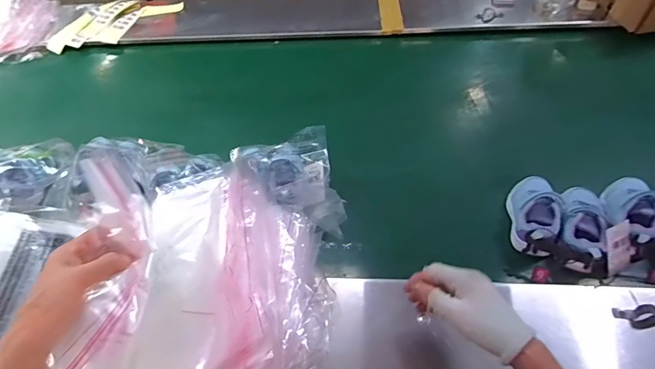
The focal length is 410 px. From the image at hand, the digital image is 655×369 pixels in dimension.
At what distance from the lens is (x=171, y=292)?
1.460 ft

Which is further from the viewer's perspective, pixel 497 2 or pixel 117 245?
pixel 497 2

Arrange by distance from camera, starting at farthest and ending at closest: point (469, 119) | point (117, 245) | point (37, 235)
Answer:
1. point (469, 119)
2. point (37, 235)
3. point (117, 245)

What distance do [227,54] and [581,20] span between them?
988 millimetres

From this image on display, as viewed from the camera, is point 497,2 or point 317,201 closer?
point 317,201

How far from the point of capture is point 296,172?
29.04 inches

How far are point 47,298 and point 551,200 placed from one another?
27.66 inches

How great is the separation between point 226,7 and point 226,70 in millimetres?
262

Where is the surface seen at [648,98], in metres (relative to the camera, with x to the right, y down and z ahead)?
(0.821, -0.219, 1.155)

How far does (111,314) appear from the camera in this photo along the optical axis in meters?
0.333

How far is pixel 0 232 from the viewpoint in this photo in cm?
49.4

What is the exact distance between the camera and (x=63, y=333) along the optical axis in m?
0.314

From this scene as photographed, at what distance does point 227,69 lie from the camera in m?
1.139

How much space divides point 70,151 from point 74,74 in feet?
1.384

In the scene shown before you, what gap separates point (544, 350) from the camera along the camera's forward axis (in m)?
0.450

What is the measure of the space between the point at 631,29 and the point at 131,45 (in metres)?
1.330

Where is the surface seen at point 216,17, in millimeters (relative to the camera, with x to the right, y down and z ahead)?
(-339, -503, 1245)

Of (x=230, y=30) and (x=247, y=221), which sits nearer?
(x=247, y=221)

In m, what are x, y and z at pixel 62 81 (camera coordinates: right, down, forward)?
(-0.743, -0.286, 1.104)

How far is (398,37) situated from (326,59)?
0.718 feet

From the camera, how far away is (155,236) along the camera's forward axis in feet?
1.636

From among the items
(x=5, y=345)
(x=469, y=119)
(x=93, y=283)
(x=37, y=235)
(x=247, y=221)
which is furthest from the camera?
(x=469, y=119)

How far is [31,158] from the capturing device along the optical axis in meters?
0.771
